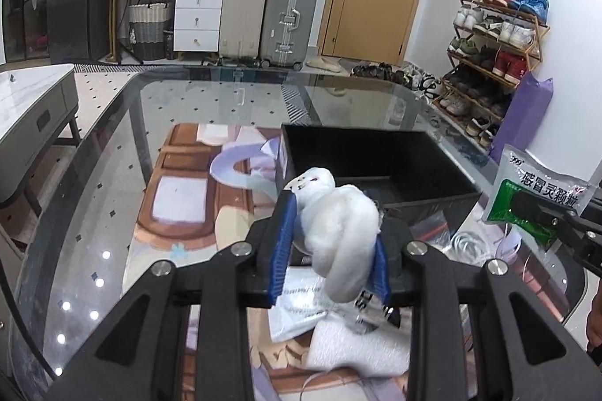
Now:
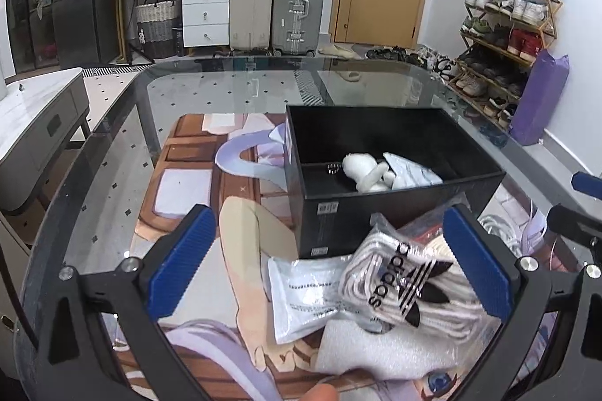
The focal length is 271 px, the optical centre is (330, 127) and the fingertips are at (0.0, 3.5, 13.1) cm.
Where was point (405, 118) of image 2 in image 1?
[390, 140]
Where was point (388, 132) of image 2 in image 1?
[374, 152]
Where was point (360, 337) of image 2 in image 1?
[347, 336]
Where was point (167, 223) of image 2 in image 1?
[165, 228]
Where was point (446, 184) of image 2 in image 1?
[425, 203]
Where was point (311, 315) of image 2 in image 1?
[302, 317]
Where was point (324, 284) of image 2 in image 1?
[314, 289]
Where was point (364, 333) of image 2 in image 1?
[351, 333]
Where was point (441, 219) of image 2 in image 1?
[420, 234]
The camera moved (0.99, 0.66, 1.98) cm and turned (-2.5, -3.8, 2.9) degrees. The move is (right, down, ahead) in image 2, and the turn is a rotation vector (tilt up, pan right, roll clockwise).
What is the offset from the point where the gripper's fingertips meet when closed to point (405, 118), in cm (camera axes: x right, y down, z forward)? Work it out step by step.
Match in image 1: (390, 140)
Lens distortion: small
Without the rotation = (390, 140) rotated by (2.5, 3.8, -2.9) degrees = (409, 125)
Parallax in y = 125 - 118 = 7 px, too small to triangulate
Estimated depth ~ 28.4 cm
Right of the camera ~ 8.1 cm
Down from the camera ~ -0.9 cm
From the fingertips = (right, down, depth) - fingertips = (8.1, -0.9, 28.4) - (0.0, 3.5, 13.1) = (8.1, -4.4, 15.3) cm
Would closing now pinch that exact spot? no
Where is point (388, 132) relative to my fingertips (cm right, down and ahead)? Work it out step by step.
Match in image 1: (374, 152)
Lens distortion: small
Without the rotation = (374, 152) rotated by (2.5, 3.8, -2.9) degrees = (393, 138)
Parallax in y = 138 - 132 = 6 px, too small to triangulate
Estimated depth ~ 28.7 cm
Right of the camera ~ 6.3 cm
Down from the camera ~ 0.6 cm
From the fingertips = (right, down, depth) - fingertips = (6.3, 0.6, 28.7) - (0.0, 3.5, 13.1) = (6.3, -2.9, 15.6) cm
Would closing now pinch that exact spot? no
